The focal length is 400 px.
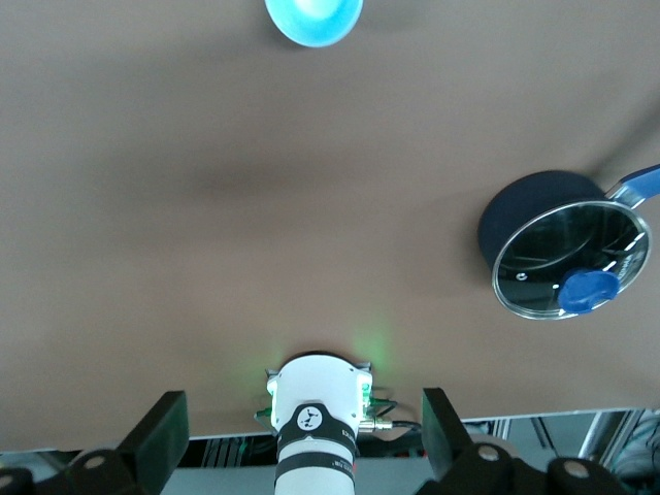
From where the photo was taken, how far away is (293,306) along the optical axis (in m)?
0.613

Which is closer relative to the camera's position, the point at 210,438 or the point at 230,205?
the point at 230,205

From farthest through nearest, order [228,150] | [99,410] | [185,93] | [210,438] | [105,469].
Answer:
[210,438]
[99,410]
[228,150]
[185,93]
[105,469]

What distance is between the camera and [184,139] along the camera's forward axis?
0.457 meters

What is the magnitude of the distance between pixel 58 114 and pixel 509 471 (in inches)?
20.92

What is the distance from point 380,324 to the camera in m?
0.633

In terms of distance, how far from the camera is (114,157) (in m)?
0.470

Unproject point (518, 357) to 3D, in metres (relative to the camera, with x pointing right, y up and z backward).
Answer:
(0.316, -0.184, -0.675)

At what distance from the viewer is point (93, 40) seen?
0.397 metres

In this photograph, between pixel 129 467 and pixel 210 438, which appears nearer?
pixel 129 467

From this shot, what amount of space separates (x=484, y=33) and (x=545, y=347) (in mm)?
505

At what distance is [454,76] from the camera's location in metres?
0.414

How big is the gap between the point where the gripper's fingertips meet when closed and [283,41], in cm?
35.6

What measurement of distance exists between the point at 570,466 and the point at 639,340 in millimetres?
714

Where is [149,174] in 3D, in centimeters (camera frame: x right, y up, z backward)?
(-22.3, 9.0, -48.3)

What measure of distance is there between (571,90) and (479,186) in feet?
0.448

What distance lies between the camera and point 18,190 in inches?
19.60

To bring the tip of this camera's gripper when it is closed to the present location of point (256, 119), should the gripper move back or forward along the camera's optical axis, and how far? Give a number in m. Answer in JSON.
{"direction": "forward", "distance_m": 0.279}

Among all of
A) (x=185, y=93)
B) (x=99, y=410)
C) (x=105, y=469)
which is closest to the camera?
(x=105, y=469)

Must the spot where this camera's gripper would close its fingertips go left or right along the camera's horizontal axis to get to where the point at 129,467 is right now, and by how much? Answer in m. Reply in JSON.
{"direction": "left", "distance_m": 0.045}

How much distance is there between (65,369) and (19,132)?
1.496 ft

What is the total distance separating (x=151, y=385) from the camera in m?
0.742

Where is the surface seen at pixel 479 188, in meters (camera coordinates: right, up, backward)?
(0.180, 0.075, -0.489)

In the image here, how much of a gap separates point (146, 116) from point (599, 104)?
0.496 metres

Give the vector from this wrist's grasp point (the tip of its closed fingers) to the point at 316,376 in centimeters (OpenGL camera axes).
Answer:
(-1.6, -14.8, -48.5)

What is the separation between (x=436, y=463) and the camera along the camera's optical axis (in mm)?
129
